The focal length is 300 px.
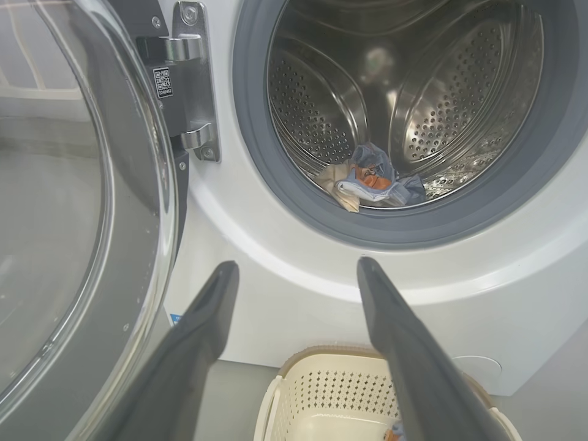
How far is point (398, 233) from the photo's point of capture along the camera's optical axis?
375 mm

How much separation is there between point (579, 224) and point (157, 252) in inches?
16.46

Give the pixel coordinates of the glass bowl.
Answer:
(12,232)

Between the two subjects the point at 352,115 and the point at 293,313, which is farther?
the point at 352,115

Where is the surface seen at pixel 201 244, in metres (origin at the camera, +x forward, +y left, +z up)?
(0.413, 0.125, -0.032)

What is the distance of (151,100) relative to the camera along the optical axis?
15.2 centimetres

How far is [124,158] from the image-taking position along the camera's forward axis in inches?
7.39

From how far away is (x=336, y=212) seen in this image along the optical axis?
38.6 centimetres

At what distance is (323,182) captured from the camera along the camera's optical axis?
17.09 inches

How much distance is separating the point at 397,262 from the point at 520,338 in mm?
230

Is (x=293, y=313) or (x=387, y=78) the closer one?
(x=293, y=313)

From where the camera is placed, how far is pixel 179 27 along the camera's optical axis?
274mm

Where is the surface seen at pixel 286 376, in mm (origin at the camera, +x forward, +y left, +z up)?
(440, 12, -234)

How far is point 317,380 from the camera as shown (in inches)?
19.36

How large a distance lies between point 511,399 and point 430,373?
66.1 centimetres

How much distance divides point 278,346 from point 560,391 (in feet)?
1.813

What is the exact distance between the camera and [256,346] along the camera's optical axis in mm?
529

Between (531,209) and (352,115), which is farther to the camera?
(352,115)
